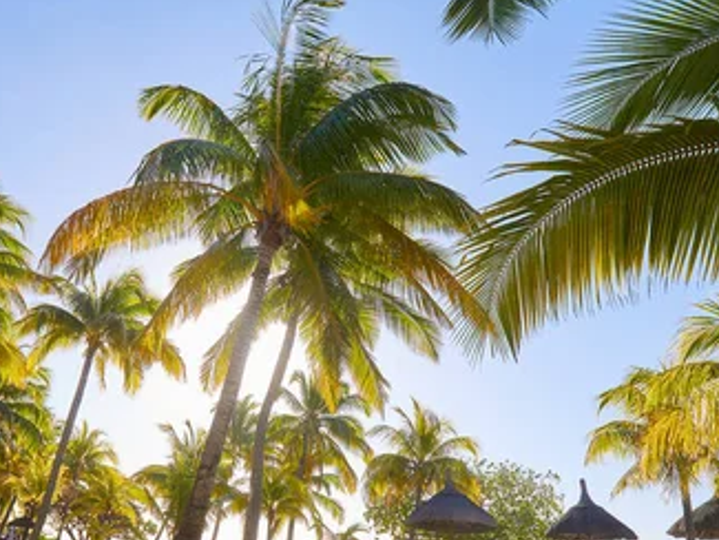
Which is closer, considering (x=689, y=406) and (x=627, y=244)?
(x=627, y=244)

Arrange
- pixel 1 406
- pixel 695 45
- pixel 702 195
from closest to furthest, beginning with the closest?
pixel 702 195, pixel 695 45, pixel 1 406

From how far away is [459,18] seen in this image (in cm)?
460

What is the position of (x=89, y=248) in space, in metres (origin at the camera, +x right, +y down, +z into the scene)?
(-4.41, -0.33, 9.52)

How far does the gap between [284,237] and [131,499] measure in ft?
89.5

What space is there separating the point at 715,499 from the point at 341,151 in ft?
53.1

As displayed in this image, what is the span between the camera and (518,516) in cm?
3171

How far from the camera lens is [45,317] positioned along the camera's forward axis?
53.5 feet

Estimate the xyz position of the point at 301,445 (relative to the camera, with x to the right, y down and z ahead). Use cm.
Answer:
(-259, 775, 2561)

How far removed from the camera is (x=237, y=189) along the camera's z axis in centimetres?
1122

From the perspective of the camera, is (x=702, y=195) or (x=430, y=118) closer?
(x=702, y=195)

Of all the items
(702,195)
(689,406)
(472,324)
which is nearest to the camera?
(702,195)

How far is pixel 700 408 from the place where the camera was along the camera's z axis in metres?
9.43

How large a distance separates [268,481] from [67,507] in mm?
16324

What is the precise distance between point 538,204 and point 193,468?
22409 millimetres

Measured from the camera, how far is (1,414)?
77.7 feet

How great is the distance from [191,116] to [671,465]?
1841 centimetres

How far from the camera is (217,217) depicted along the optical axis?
1205 centimetres

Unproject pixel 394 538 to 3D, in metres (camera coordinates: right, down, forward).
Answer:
(1.79, 14.20, 30.67)

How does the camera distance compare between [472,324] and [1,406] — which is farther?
[1,406]

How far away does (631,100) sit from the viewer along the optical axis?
14.5ft

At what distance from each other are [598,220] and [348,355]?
903 cm

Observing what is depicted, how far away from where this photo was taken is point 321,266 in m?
12.3
